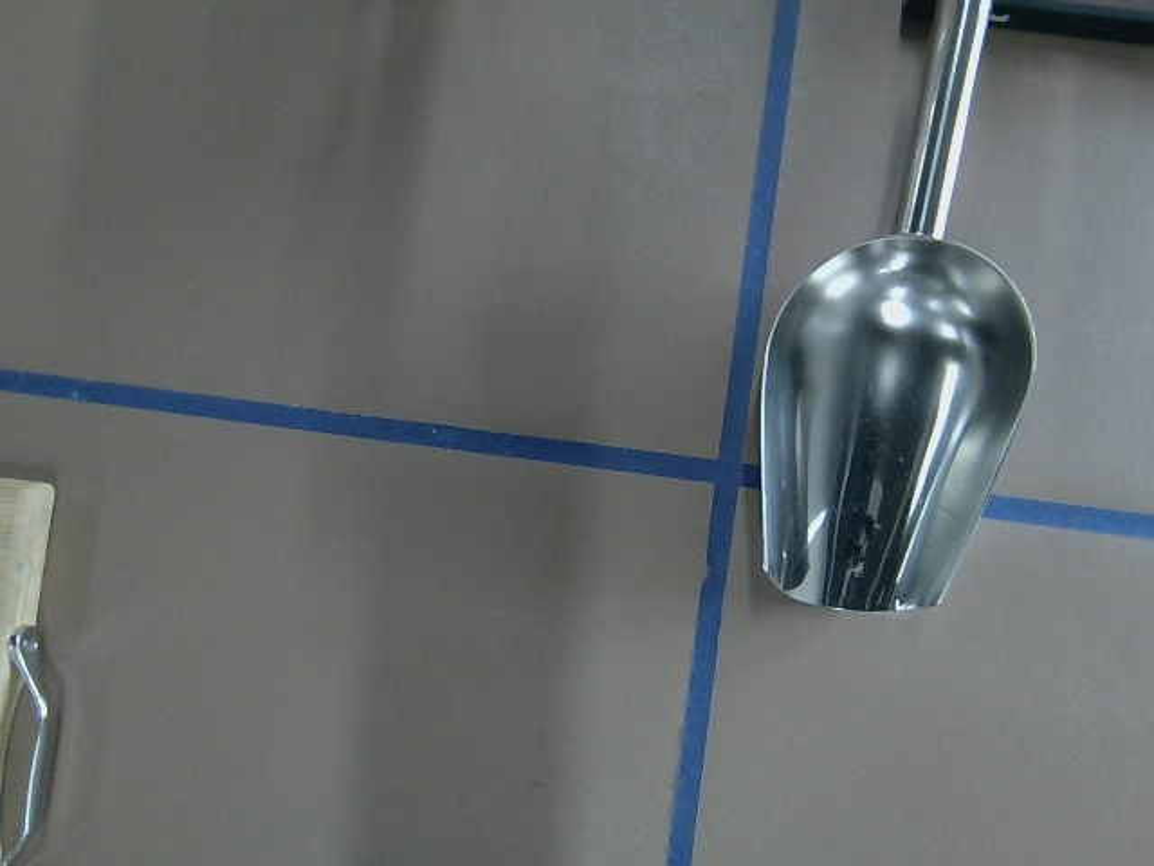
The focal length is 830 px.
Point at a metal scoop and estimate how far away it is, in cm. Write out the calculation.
Location: (898, 356)
Edges: (812, 274), (1034, 343)
Apparent size = sqrt((1034 - 812)**2 + (343 - 274)**2) = 232 px
Real size ~ 8.4 cm
Distance from the camera = focal length * real size / apparent size = 830 * 8.4 / 232 = 30.1 cm
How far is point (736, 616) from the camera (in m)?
0.348
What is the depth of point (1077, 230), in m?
0.348
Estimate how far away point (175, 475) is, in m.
0.366
